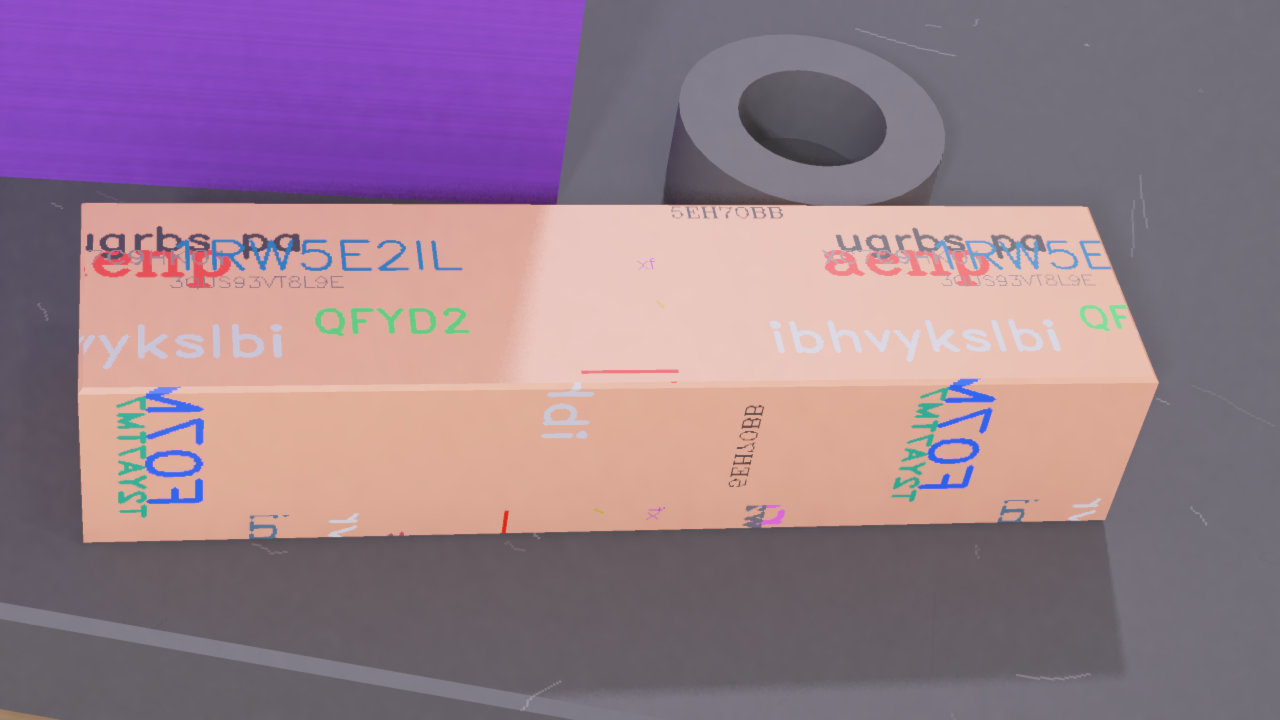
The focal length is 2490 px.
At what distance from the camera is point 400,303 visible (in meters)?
0.440

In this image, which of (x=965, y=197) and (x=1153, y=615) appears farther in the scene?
(x=965, y=197)

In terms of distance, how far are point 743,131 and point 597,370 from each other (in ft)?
0.338

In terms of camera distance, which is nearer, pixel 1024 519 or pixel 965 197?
pixel 1024 519

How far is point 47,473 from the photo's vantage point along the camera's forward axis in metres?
0.453

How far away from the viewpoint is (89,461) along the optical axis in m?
0.427

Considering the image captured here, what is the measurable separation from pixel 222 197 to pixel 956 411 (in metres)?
0.162

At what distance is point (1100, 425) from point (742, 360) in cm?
7.0

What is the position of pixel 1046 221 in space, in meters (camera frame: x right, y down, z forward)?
(0.079, -0.027, 0.480)

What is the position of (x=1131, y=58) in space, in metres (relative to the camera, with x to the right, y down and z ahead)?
(0.117, -0.072, 0.590)

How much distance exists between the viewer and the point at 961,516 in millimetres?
472

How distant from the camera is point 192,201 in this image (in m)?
0.511

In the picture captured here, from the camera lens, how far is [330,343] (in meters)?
0.431

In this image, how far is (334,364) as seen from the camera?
42.7 cm

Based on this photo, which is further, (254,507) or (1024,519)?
(1024,519)

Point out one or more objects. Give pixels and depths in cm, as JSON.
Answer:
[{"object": "box", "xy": [596, 368], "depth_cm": 43.5}]

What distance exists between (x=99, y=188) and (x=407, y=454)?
113 millimetres

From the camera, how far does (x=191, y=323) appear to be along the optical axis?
430mm
